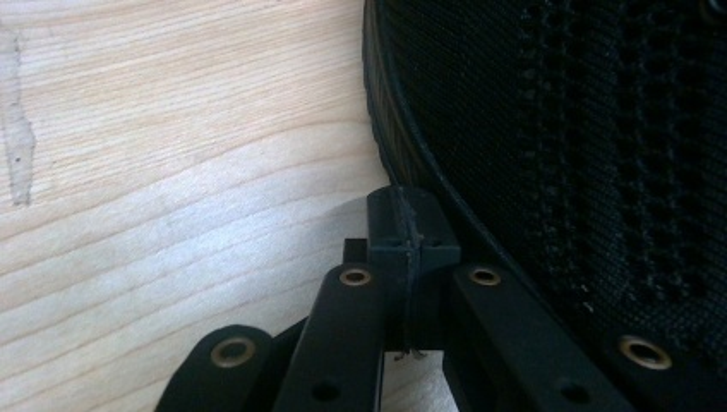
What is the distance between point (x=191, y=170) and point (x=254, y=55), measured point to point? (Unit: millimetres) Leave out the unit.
50

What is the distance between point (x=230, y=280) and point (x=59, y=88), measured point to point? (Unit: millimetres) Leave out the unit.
97

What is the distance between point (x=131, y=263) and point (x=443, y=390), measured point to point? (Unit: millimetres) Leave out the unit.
94

